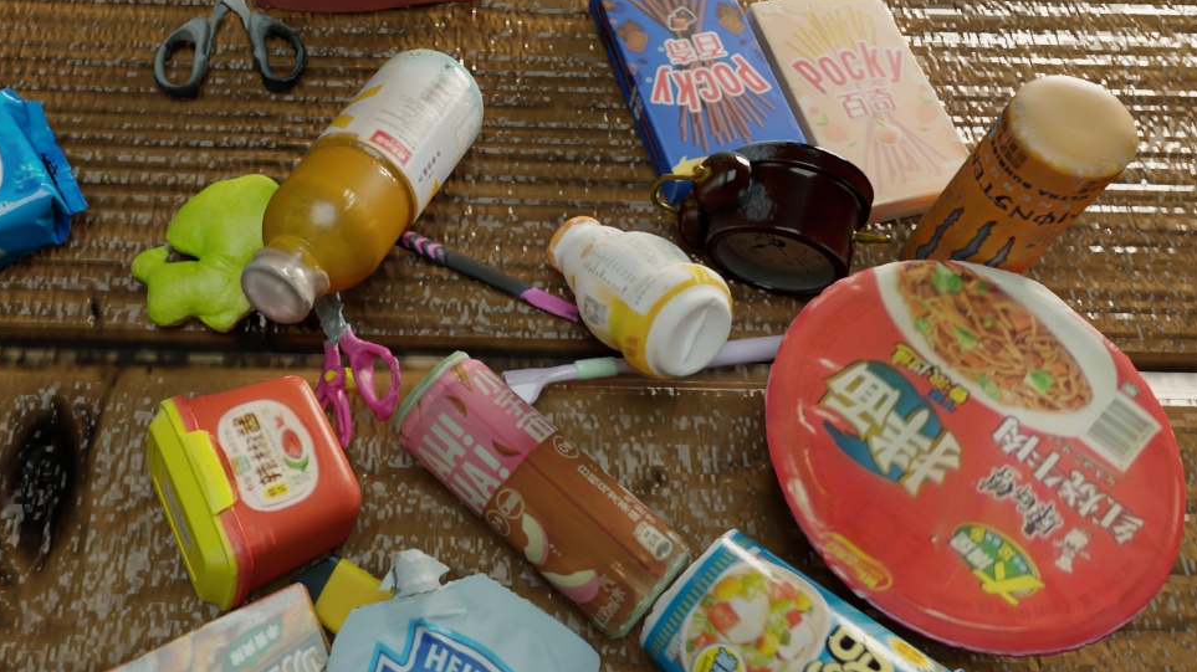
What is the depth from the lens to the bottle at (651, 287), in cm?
59.0
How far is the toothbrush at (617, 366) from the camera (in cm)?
60.3
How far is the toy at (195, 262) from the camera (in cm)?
62.7
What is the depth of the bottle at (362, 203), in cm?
60.3
